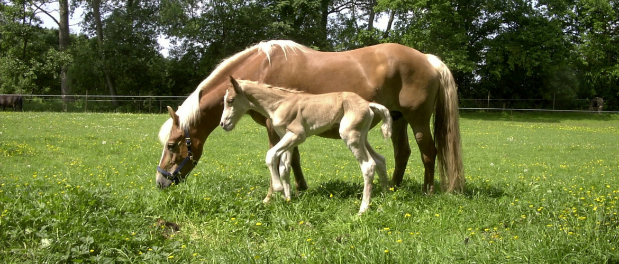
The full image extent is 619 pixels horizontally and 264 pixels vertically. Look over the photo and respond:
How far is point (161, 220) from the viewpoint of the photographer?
13.4ft

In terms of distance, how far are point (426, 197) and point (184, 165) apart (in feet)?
8.96

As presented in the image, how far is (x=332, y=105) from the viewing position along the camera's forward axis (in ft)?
15.1

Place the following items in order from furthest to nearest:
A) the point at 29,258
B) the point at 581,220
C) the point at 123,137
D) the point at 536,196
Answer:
the point at 123,137
the point at 536,196
the point at 581,220
the point at 29,258

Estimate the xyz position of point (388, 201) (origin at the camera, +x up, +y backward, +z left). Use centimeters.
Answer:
(-70, -460, -79)

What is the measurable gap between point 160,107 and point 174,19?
6.55 m

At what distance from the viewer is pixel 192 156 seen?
208 inches

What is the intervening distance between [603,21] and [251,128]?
30.3 meters

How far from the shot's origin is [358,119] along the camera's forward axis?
4488mm

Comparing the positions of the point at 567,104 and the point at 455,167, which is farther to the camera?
the point at 567,104

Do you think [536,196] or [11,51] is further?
[11,51]

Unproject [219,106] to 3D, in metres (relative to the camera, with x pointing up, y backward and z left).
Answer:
(0.29, -5.25, 1.02)

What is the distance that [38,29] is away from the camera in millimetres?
31938

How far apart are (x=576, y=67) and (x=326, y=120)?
119 feet

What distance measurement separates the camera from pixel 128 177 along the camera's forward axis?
689 centimetres

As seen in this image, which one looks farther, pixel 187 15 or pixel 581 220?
pixel 187 15

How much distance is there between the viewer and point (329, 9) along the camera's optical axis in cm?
3588

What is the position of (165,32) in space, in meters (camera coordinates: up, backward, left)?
(6.62, -30.67, 9.54)

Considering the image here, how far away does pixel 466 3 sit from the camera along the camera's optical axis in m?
31.5

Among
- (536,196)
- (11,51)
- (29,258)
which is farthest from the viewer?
(11,51)

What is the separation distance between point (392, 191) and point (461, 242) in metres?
1.52

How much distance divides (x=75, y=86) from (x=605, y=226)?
113ft

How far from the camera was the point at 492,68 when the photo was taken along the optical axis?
3059cm
